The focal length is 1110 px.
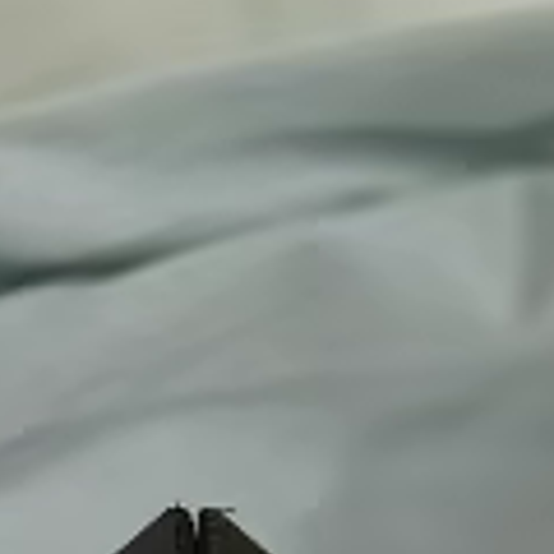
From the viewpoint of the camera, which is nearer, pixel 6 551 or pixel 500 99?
pixel 6 551

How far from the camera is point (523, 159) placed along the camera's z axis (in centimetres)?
33.9

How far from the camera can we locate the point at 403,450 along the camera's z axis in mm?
322

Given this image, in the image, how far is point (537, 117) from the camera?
34.0cm

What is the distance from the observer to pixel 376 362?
12.40 inches

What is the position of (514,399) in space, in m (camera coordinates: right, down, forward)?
(0.073, 0.038, 0.343)

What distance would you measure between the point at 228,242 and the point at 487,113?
3.66 inches

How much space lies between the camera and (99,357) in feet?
0.88

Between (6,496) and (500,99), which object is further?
(500,99)

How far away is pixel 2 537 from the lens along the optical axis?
0.26 m

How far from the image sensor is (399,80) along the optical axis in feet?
1.03

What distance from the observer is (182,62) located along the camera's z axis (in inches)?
10.93

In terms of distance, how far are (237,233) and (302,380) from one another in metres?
0.04

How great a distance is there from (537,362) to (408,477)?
0.06 m

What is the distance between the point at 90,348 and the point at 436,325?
109 mm

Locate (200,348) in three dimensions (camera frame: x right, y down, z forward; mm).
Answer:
(-20, 18, 284)

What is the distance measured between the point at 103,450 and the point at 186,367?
0.03m

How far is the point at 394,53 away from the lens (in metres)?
0.31

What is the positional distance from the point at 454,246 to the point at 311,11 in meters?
0.08

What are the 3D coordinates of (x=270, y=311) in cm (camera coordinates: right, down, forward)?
(-0.2, 0.9, 29.5)
